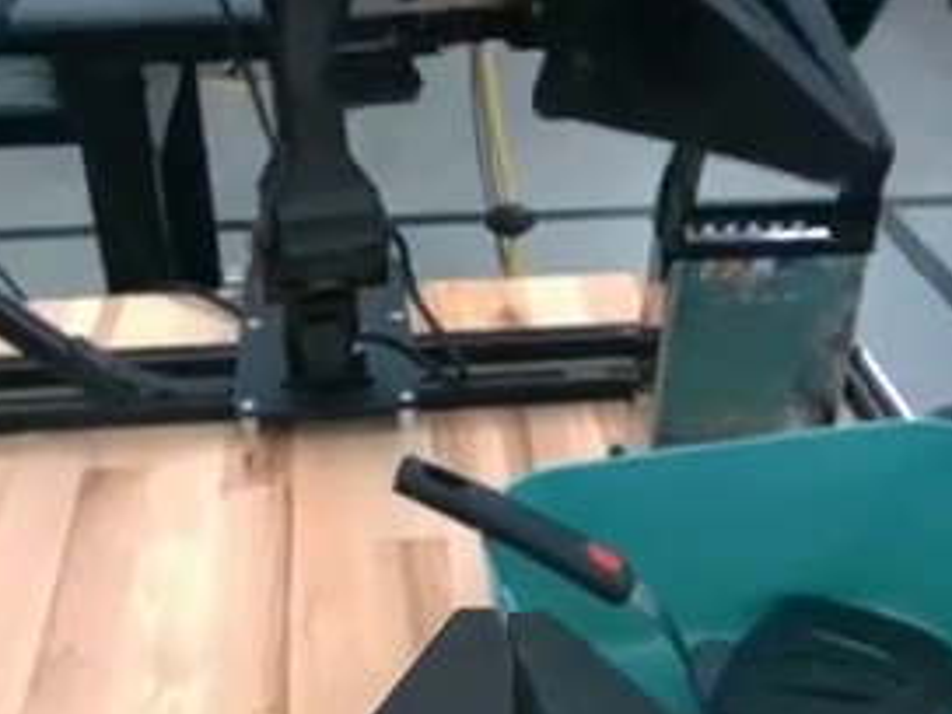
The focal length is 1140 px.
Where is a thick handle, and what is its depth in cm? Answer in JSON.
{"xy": [516, 526], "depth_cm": 50.5}
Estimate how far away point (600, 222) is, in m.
3.049
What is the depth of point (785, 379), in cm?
66.0
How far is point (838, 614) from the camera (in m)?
0.577
